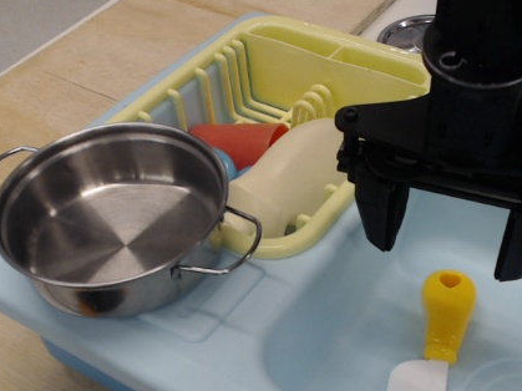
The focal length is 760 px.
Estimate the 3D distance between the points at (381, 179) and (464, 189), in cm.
3.3
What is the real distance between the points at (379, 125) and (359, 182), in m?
0.025
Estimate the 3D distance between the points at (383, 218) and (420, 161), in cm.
2.9
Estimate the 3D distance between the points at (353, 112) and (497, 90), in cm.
7.1
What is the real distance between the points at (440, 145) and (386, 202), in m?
0.040
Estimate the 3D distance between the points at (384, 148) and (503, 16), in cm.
8.7
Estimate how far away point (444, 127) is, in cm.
26.7
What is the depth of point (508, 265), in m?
0.313
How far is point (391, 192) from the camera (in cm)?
30.4
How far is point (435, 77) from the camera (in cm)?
24.4
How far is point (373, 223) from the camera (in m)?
0.321
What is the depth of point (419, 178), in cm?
30.2
